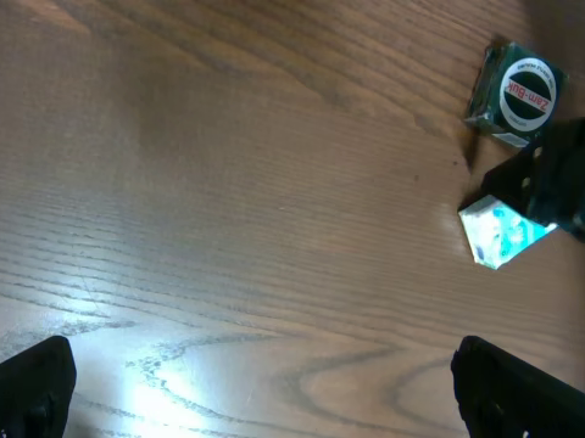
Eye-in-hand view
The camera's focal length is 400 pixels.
- Am I, at my fingertips, closer than 70 centimetres to the green box located at (521, 83)?
1) Yes
2) No
- 1)
